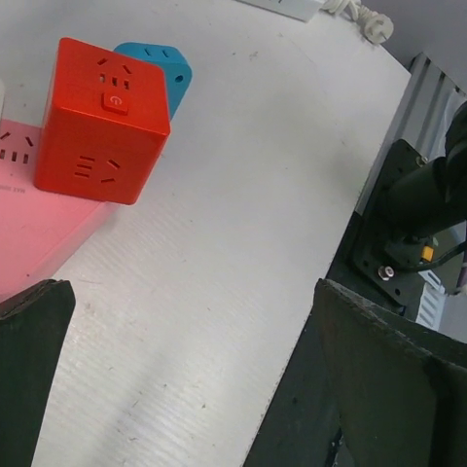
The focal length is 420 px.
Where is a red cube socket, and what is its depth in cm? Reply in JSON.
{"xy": [106, 128], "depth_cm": 20.2}
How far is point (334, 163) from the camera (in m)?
0.411
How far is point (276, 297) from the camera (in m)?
0.321
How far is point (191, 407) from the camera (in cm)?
26.0
